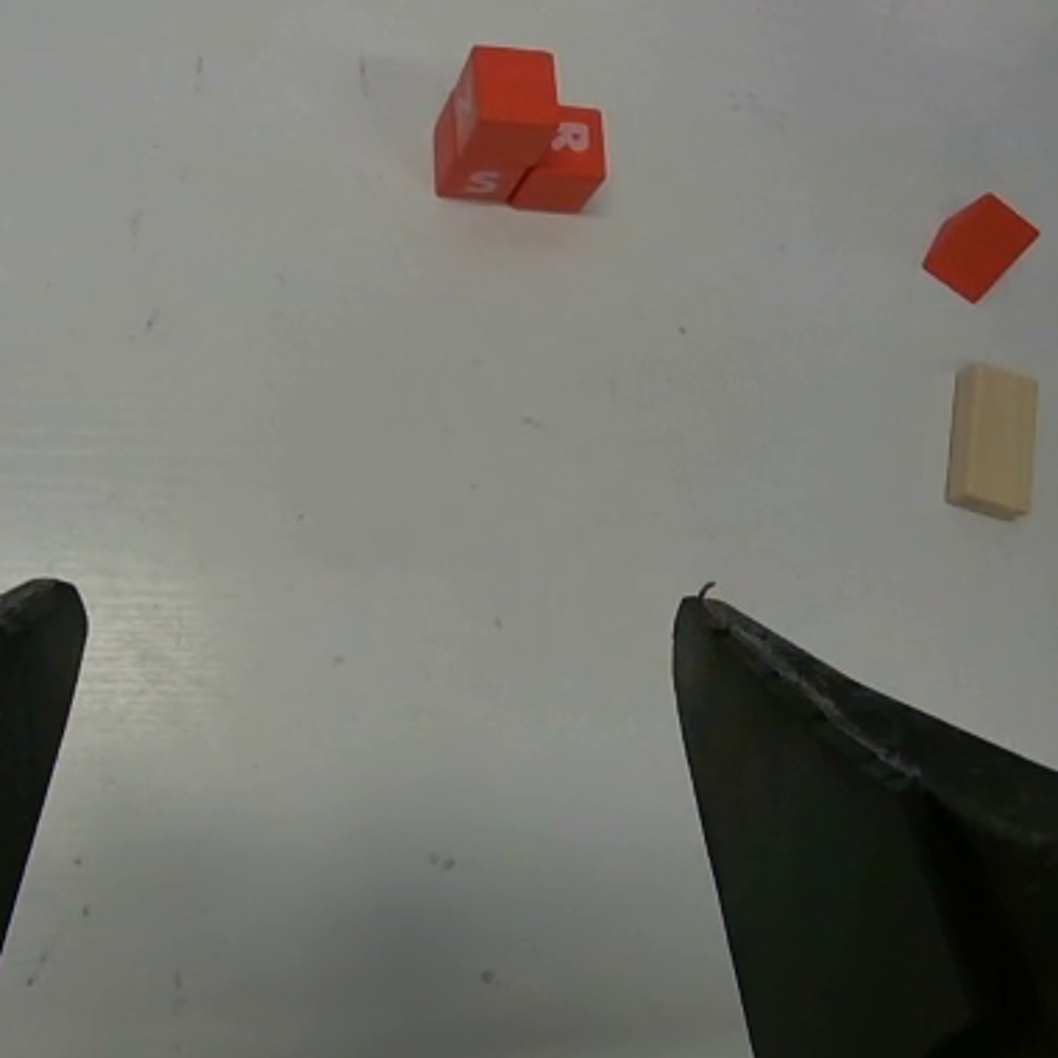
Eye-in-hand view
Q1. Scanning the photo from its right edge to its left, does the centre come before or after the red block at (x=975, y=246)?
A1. After

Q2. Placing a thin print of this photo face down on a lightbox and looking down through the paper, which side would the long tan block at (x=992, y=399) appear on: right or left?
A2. Left

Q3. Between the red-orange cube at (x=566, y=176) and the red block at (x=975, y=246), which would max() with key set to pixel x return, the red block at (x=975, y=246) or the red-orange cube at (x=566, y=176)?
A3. The red block

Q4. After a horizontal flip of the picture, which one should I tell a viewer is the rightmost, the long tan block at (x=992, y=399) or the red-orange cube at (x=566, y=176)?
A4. The red-orange cube

